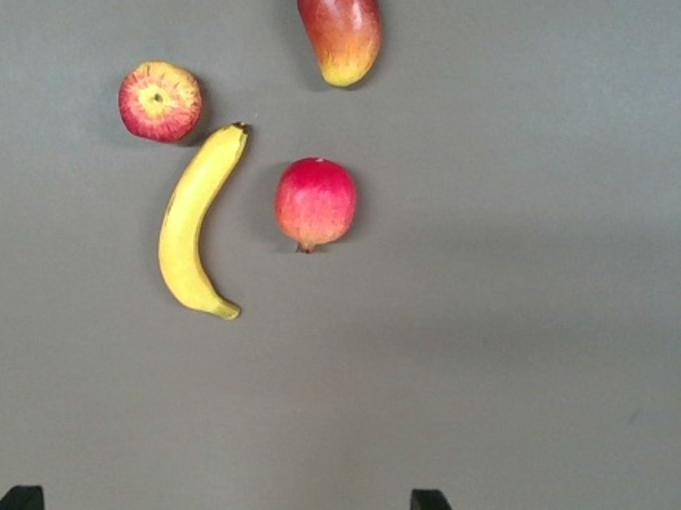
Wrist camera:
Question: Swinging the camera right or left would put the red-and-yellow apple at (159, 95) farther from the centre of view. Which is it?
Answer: Right.

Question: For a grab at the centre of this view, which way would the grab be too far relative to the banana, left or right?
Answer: Right.

